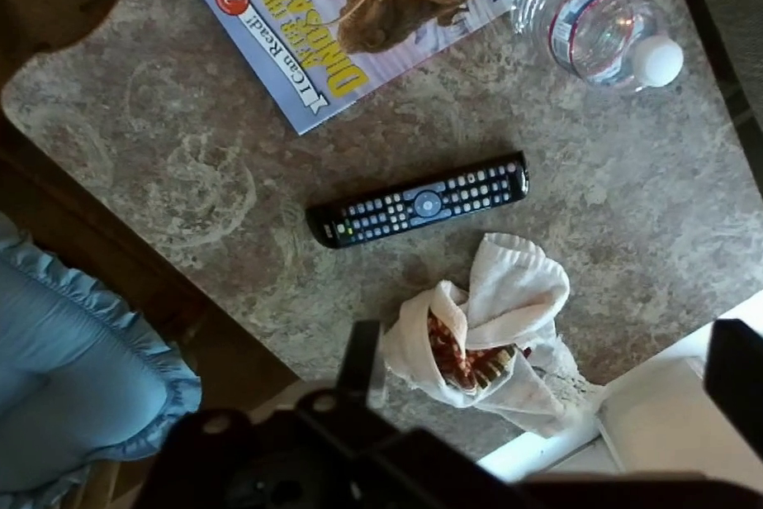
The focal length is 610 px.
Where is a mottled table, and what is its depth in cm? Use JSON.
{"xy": [631, 198], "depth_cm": 63.7}
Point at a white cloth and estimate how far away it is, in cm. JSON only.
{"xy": [518, 291], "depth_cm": 64.0}
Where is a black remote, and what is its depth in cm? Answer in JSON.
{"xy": [420, 202], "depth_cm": 55.5}
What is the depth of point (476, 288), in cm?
63.4
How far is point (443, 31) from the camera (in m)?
0.512
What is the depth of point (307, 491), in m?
0.115
